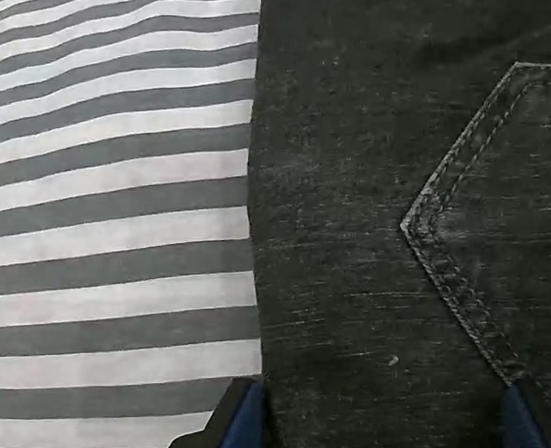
Which one is less deep in the scene, the surface at (206, 305) or the surface at (191, 14)?

the surface at (206, 305)

Depth of the striped bed located at (5, 158) from the viewer?

~6.3 inches

Does the surface at (350, 223) appear deeper in the image than the surface at (179, 84)?

nope

Quick one: depth of the surface at (99, 316)?

~5.0 inches

For this image, determine the depth of the surface at (225, 307).

~4.9 inches

Distance of the surface at (262, 293) from the lens?

~4.7 inches

how far away is the surface at (99, 316) from the striped bed located at (5, 158)

~2.9 inches

